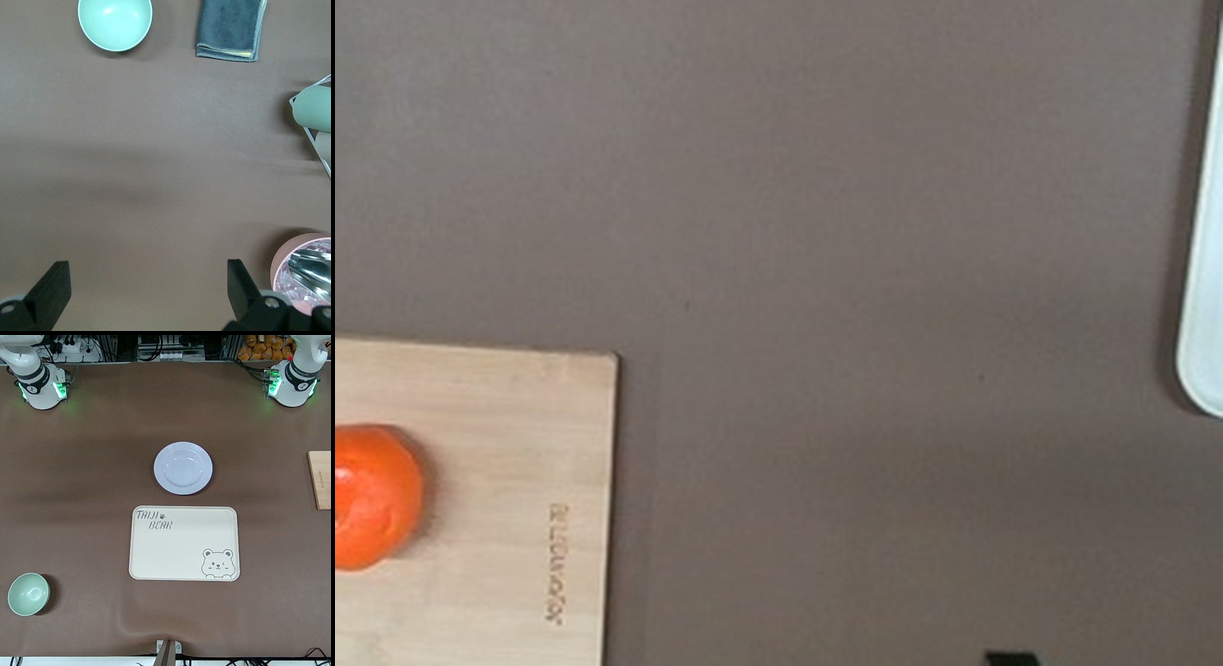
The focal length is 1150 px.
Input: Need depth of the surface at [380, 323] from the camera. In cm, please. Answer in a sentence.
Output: The depth is 62.3 centimeters.
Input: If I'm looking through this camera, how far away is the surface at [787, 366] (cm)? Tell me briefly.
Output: Roughly 63.7 centimeters from the viewpoint.
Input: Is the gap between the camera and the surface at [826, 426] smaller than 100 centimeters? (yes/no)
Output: Yes
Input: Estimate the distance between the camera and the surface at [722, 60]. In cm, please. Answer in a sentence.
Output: The depth is 61.1 centimeters.
